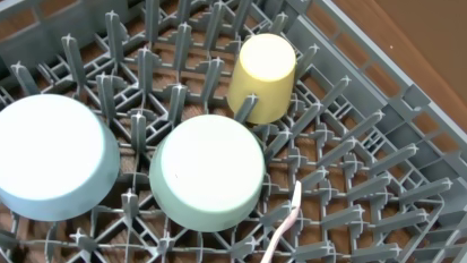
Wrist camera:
From end to end, how long is the yellow cup located at [265, 71]?

10.3 centimetres

Quick one: is the yellow cup located at [265, 71] under 2.9 centimetres wide? True or false?

False

Please compare the grey rack located at [404, 187] and the fork located at [268, 256] and say which is nearer to the camera.

The fork

